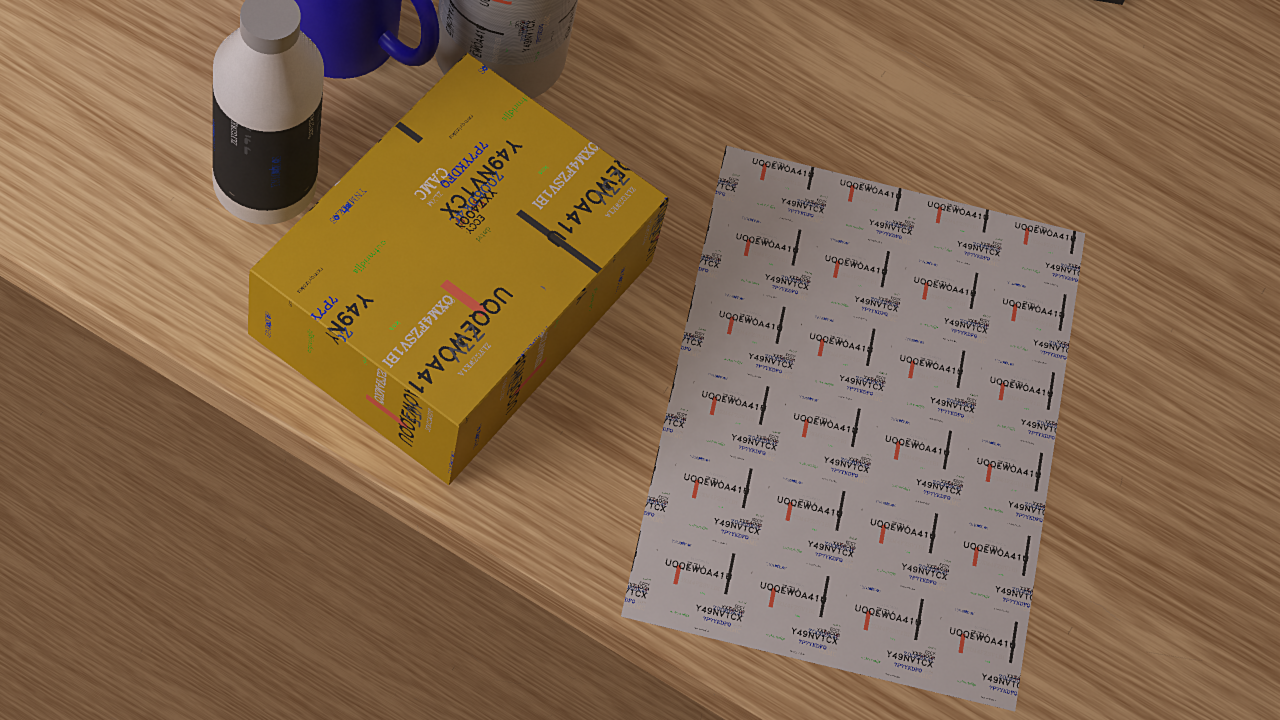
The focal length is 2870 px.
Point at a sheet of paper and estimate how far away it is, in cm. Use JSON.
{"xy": [861, 430], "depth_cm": 154.8}
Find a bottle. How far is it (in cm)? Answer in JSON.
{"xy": [267, 114], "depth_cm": 146.1}
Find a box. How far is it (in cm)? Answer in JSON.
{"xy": [455, 266], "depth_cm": 148.1}
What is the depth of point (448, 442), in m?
1.461
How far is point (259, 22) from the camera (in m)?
1.429
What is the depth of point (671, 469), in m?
1.522
